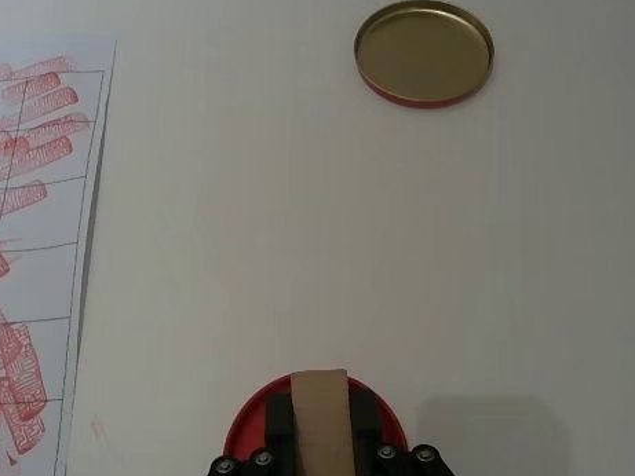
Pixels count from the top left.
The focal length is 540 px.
### How much further from the camera does the surface at (x=435, y=233) appear to be than the surface at (x=307, y=388), in cm?
about 7.0 centimeters

### How far does the stamp seen at (x=324, y=453) sit from the red dish seen at (x=247, y=416), in cm?
about 3.8 centimeters

### From the camera, how far is the red dish seen at (x=247, y=416), in cm?
about 18.3 centimeters

### What's the camera depth reading for the stamp seen at (x=324, y=453), in cm?
about 15.5 centimeters

